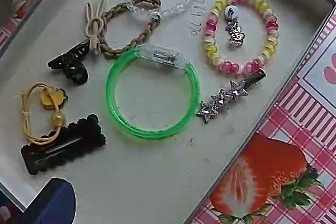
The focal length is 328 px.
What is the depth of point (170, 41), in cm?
27.9
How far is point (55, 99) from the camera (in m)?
0.264
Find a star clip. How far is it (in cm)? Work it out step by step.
Position in the image: (231, 95)
Endpoints: (197, 117), (264, 71)
Span in pixels = sqrt((264 - 197)**2 + (117 - 71)**2) = 81 px
Physical span ~ 6.6 cm
Distance = focal length * physical span / span in pixels = 328 * 6.6 / 81 = 26.7 cm
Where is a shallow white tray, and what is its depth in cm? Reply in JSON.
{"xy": [135, 204], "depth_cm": 26.1}
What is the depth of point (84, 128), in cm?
26.1
